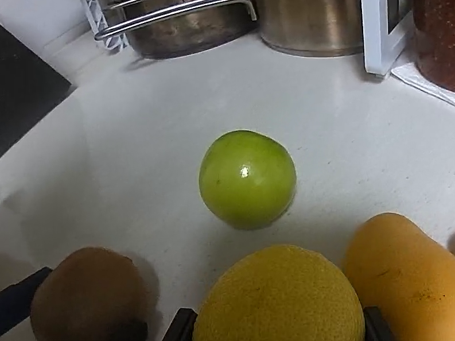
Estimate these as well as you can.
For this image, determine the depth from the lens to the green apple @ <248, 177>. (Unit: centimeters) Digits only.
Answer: 16.8
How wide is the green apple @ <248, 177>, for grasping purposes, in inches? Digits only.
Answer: 2.0
